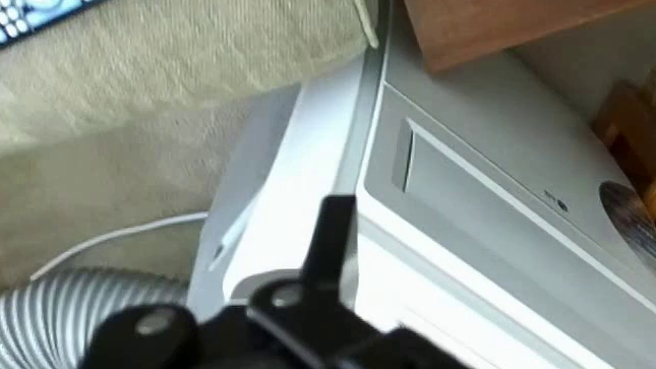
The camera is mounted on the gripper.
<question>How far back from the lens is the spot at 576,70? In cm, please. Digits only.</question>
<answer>129.2</answer>
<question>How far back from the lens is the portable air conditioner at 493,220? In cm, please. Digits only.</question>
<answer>62.6</answer>
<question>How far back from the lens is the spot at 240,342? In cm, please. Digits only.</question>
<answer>11.6</answer>
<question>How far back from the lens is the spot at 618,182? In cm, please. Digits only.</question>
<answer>96.6</answer>
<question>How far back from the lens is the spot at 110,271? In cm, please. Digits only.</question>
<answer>94.6</answer>
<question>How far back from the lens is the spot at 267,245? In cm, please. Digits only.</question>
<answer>54.5</answer>
